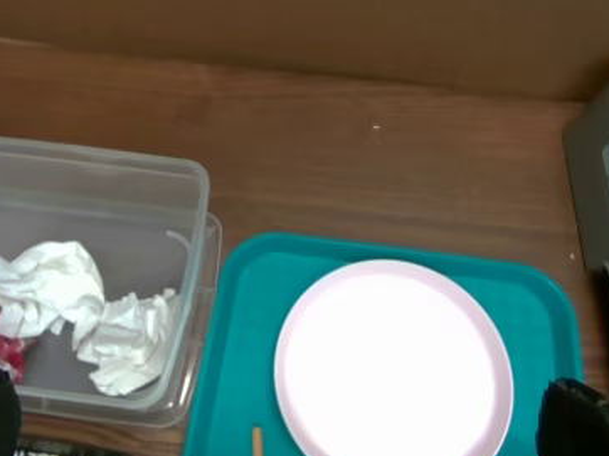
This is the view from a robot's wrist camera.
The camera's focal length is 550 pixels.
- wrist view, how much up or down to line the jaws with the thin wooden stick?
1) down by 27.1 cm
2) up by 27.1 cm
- 1
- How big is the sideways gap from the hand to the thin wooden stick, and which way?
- left by 1.8 cm
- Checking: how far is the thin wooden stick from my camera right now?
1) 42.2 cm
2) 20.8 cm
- 1
